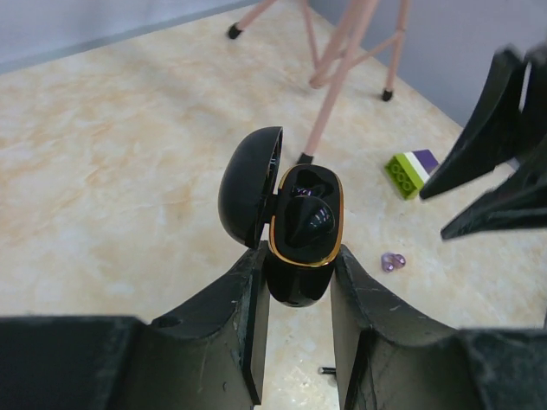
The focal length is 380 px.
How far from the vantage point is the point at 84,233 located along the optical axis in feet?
1.220

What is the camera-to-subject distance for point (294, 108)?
0.579 m

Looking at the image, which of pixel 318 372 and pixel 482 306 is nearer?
pixel 318 372

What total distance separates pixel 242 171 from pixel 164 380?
0.072 meters

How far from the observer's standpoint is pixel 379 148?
1.946 ft

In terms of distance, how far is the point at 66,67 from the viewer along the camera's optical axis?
1.580 feet

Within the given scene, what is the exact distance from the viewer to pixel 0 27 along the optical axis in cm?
44.4

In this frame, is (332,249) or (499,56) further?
(499,56)

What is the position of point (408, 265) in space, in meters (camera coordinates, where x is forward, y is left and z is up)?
(0.475, -0.175, -0.079)

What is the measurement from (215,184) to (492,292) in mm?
400

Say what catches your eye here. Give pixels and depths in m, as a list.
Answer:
- charging case [304,232]: 0.111 m

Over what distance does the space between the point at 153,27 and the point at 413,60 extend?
502mm

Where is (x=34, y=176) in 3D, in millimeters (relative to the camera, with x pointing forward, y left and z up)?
(389, 240, 28)

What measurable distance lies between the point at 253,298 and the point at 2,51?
1.724 feet

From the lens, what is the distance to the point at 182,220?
0.412 meters

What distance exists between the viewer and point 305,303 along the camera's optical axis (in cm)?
12.1

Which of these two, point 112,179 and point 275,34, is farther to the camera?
point 275,34

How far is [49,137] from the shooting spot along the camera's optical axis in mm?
419
